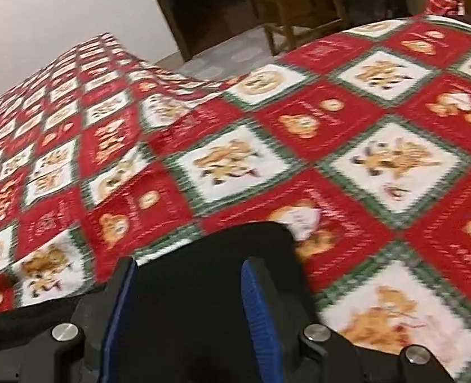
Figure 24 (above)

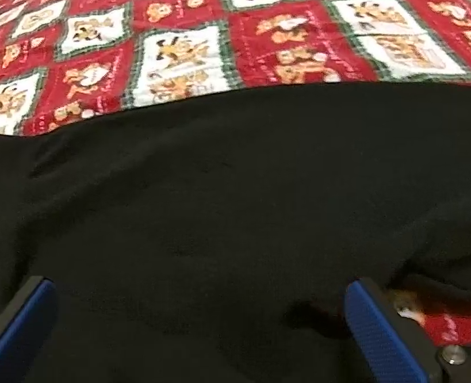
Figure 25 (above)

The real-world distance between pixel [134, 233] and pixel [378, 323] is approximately 14 cm.
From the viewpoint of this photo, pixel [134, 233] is 19 cm away.
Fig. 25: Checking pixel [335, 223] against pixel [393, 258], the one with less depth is pixel [393, 258].
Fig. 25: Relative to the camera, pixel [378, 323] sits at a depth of 9 cm.
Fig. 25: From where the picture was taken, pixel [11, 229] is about 19 cm away.
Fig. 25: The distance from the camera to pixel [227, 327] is 15 cm.
